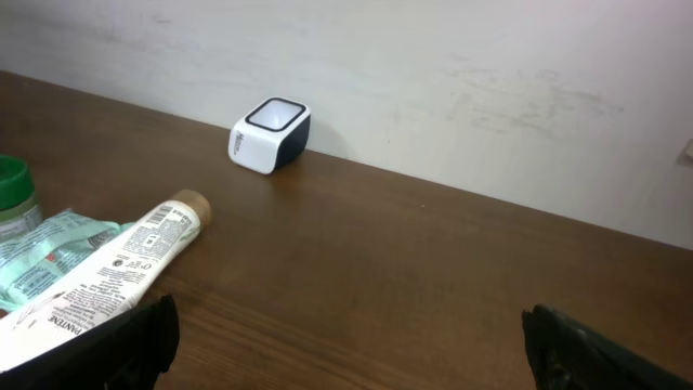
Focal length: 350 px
remaining TCP advance to the teal packet (inches) = 6.0
the white tube lateral offset from the fingertips (inches; count right as positive) = -7.3
the green-lidded jar left-right offset from the fingertips (inches; count right as positive) = -10.3
the teal packet lateral side relative to the gripper = left
